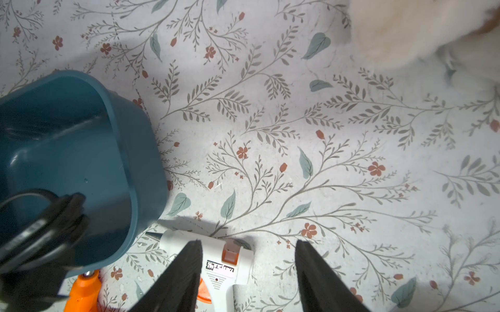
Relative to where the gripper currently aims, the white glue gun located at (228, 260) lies 2 cm to the left and 9 cm down.
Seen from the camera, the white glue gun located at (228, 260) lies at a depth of 18 cm.
